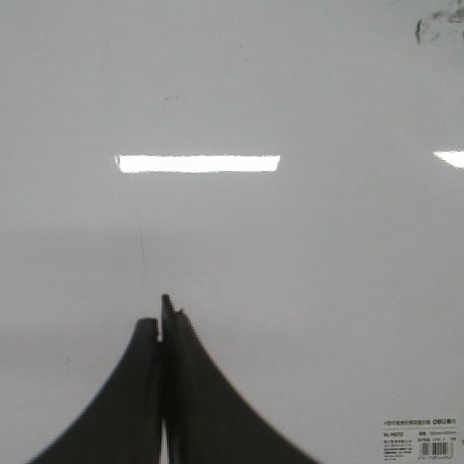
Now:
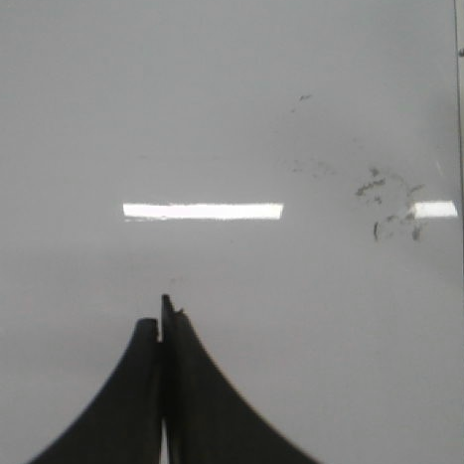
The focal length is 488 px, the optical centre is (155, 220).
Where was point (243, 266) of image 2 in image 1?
[255, 78]
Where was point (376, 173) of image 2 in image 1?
out of view
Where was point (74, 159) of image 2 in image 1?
out of view
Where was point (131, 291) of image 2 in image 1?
[117, 112]
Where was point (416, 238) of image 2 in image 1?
out of view
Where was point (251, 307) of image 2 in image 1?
[264, 129]
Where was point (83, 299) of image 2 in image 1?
[58, 122]
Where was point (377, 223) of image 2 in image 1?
[420, 21]
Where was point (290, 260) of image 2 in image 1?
[313, 69]
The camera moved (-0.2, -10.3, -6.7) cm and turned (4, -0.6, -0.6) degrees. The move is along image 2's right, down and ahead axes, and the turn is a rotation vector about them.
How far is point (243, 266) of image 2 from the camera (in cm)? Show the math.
Match in image 1: (255, 78)
Lens distortion: small
Without the rotation = (255, 78) rotated by (-4, 0.6, 0.6) degrees = (260, 115)
Disparity in y = 115 - 266 = -151 px
Pixels from centre = 115 - 220 = -105 px
Depth = (focal length * move down - pixels from centre * move ahead) / disparity = (488 * (-10.3) - (-105) * (-6.7)) / (-151) = (-5026.4 - 703.5) / (-151) = -5729.9 / (-151) = 37.9 cm
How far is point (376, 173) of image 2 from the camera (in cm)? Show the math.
Match in image 1: out of view, so can't triangulate
Estimated depth ≈ 38.0 cm
